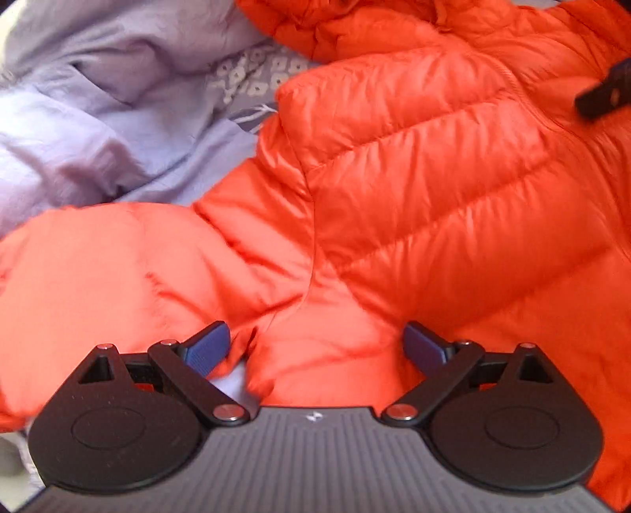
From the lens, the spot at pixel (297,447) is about 5.2 centimetres away.
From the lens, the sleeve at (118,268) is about 14.0 centimetres away.
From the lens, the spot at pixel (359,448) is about 5.1 centimetres away.
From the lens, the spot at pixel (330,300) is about 15.6 centimetres away.
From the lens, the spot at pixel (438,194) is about 13.9 centimetres away.
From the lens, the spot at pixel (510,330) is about 11.8 centimetres away.
